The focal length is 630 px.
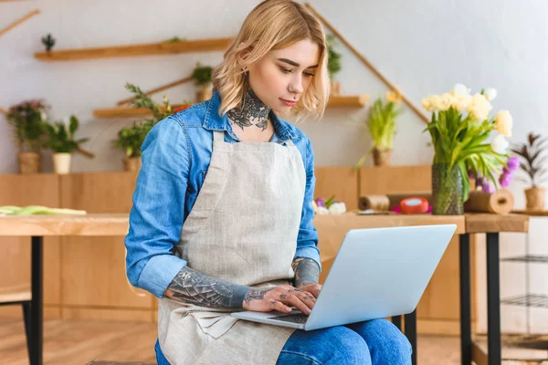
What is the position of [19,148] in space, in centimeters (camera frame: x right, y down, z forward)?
(-214, -29, 532)

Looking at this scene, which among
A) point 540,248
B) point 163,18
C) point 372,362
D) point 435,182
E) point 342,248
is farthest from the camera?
point 163,18

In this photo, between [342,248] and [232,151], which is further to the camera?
[232,151]

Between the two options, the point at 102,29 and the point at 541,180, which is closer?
the point at 541,180

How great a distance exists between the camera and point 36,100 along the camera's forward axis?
5.22 m

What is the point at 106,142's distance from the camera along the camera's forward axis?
205 inches

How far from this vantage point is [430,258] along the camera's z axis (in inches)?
48.5

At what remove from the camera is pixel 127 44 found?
5.19 metres

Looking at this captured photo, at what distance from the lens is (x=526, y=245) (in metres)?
4.33

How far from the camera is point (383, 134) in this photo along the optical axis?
4.48 m

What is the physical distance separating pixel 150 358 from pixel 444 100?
7.24 ft

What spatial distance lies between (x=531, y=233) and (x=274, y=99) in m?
3.43

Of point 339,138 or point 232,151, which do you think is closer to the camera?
point 232,151

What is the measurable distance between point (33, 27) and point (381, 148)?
3.15 meters

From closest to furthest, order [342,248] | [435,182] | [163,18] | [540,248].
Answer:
[342,248]
[435,182]
[540,248]
[163,18]

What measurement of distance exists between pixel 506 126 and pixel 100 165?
3.52 m

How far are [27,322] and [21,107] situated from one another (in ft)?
8.92

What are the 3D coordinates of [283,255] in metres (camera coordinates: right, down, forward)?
(0.02, 0.16, 1.40)

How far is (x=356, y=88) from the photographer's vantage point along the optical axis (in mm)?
4742

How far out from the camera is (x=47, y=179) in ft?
16.1

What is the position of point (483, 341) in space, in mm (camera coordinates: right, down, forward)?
(986, 749, 2965)

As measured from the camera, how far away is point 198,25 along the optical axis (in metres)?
5.06

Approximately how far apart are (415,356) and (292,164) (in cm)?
140
